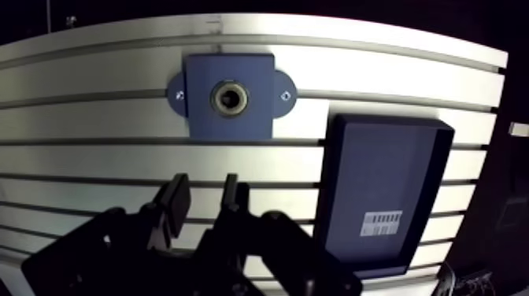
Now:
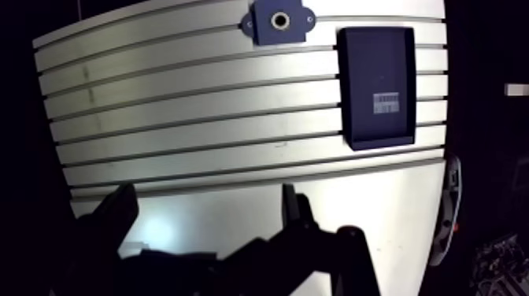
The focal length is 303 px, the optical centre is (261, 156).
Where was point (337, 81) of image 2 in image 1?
[315, 192]
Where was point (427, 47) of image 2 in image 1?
[461, 146]
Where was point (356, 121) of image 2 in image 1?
[331, 244]
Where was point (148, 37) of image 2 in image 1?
[40, 94]
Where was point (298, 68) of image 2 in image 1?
[256, 169]
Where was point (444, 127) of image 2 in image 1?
[450, 244]
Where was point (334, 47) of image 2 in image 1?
[320, 142]
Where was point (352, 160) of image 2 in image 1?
hidden
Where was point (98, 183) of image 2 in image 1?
[14, 249]
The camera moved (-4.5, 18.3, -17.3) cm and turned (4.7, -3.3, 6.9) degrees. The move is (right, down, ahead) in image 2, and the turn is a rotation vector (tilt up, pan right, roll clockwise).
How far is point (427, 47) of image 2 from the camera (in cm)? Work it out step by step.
Match in image 1: (461, 146)
Lens distortion: too large to triangulate
Depth by eye ~ 47.1 cm
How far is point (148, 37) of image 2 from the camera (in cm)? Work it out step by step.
Match in image 1: (40, 94)
Lens distortion: too large to triangulate
Depth by eye ~ 45.7 cm
